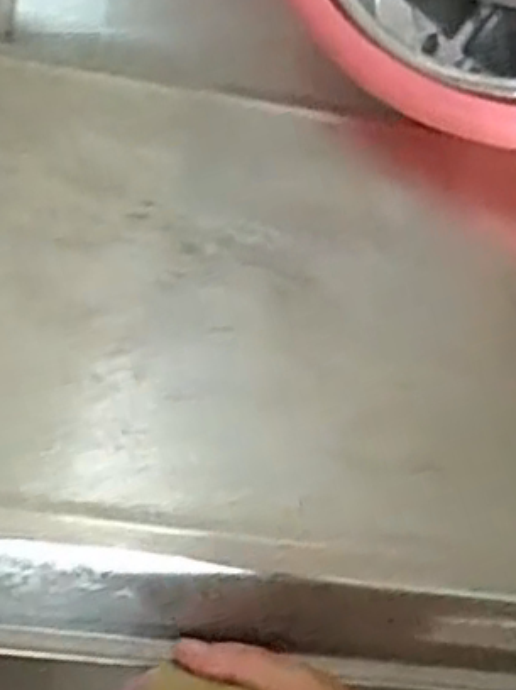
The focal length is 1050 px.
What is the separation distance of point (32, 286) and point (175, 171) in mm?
116

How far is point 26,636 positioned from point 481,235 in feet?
1.07

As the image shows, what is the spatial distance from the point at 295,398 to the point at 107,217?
0.496 ft

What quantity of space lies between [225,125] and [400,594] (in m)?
0.31

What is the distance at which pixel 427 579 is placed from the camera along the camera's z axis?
0.46 m

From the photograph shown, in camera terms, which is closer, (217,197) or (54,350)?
(54,350)

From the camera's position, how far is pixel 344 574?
459 mm

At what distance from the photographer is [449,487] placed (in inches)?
19.02

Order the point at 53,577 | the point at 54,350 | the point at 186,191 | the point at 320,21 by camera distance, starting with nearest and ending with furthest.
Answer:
the point at 53,577 → the point at 54,350 → the point at 186,191 → the point at 320,21

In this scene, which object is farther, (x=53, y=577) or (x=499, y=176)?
(x=499, y=176)

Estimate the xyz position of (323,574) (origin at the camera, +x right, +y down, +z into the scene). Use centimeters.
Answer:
(2.9, 10.2, 45.8)

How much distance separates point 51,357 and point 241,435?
0.10m

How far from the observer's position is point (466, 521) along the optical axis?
477 mm

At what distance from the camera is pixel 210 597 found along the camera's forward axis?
456 mm

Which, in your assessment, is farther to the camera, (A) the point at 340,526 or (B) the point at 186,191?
(B) the point at 186,191

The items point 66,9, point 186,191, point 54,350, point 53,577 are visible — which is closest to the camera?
point 53,577

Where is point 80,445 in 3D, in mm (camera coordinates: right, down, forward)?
(-80, 46, 476)

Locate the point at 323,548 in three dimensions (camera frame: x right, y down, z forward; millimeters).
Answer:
(29, 91, 462)

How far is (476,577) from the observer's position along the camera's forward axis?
466 mm

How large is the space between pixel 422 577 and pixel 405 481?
1.82 inches

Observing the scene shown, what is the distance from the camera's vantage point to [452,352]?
533 millimetres

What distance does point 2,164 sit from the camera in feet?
1.91

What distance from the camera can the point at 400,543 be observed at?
0.47 metres
